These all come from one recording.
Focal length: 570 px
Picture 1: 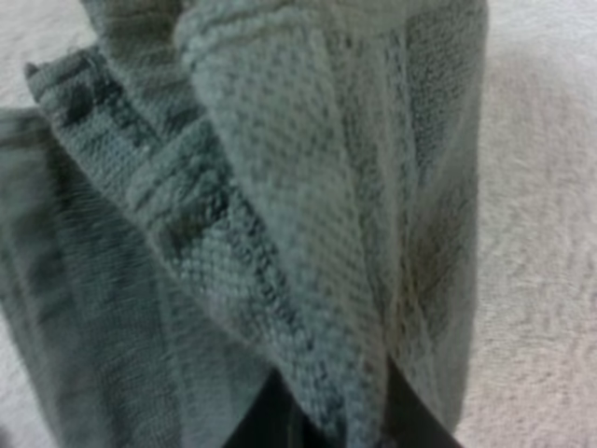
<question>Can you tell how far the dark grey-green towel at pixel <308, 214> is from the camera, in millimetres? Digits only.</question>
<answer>72</answer>
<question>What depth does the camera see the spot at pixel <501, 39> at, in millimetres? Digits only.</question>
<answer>179</answer>
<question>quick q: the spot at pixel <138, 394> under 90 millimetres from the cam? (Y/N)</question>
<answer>N</answer>
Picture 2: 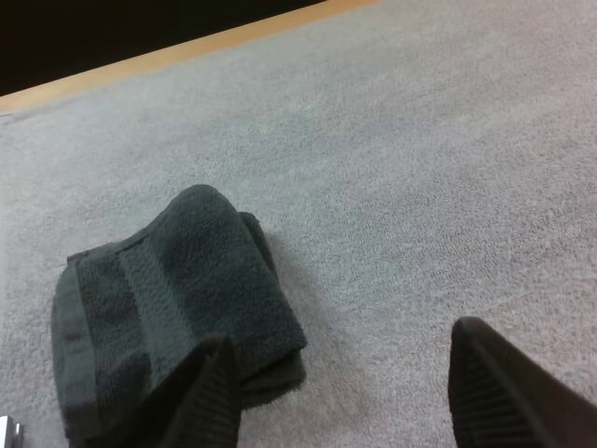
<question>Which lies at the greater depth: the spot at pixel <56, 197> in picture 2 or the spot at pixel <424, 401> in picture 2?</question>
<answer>spot at pixel <56, 197> in picture 2</answer>
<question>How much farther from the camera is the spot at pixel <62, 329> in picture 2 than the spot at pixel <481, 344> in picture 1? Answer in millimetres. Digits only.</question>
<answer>139</answer>
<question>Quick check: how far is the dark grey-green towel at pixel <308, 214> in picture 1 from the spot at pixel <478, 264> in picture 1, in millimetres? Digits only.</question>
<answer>110</answer>
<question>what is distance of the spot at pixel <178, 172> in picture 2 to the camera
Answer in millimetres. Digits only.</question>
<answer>449</answer>
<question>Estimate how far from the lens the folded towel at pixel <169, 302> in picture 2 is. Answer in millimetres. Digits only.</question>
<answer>326</answer>
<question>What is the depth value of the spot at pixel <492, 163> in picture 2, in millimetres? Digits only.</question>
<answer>402</answer>
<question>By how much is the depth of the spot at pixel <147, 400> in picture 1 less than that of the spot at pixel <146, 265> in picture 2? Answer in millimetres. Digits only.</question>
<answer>181</answer>
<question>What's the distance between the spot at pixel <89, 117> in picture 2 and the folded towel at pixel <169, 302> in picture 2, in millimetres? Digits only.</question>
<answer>274</answer>
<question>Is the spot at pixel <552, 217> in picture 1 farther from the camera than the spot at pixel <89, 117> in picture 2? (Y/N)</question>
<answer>N</answer>
